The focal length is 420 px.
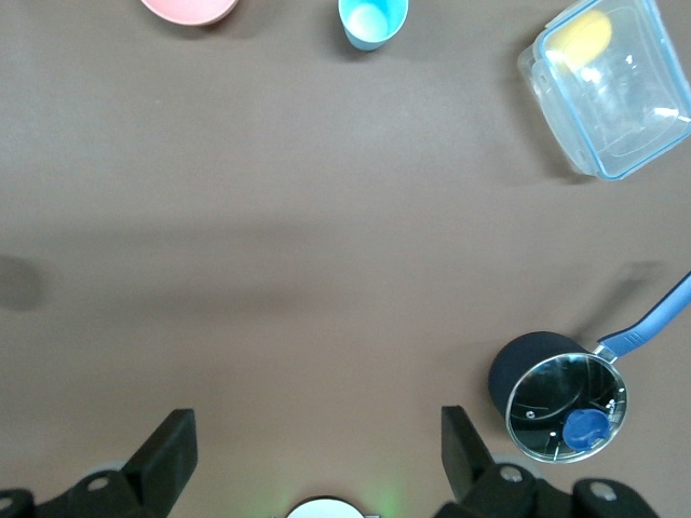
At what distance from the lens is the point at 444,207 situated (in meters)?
0.590

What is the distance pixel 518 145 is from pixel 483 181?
0.225 ft

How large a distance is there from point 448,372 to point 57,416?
0.614m

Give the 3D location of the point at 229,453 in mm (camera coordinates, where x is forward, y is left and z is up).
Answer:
(671, 192, -312)

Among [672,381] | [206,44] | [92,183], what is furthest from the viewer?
[672,381]

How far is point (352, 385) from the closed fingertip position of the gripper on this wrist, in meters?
0.504

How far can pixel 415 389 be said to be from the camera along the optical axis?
2.145 ft

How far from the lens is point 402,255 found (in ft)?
1.982

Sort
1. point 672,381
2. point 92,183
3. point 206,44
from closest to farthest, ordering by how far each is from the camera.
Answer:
point 206,44
point 92,183
point 672,381

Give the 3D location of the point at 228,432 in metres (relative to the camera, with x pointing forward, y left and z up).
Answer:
(0.661, 0.191, -0.273)

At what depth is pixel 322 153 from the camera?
22.39 inches

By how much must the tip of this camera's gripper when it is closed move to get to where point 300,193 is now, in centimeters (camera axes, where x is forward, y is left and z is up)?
(41.6, 5.5, 15.3)

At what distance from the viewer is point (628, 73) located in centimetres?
50.8

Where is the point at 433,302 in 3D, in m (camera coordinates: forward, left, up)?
(0.622, -0.127, -0.063)

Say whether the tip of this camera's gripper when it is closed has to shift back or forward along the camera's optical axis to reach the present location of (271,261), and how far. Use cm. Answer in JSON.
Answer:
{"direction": "forward", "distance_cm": 43.7}

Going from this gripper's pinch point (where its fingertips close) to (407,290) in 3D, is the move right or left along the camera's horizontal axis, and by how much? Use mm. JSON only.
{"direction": "right", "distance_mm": 98}

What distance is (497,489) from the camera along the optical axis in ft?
0.324

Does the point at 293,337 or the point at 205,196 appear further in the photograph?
the point at 293,337

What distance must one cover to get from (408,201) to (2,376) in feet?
2.174

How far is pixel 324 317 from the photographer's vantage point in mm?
622

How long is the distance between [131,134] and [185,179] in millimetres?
90

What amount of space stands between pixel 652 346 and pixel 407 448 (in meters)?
0.418

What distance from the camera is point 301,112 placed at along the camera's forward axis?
556 mm

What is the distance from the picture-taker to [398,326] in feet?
2.064

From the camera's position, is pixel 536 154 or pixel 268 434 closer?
pixel 536 154

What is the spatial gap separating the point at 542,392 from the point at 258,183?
503mm
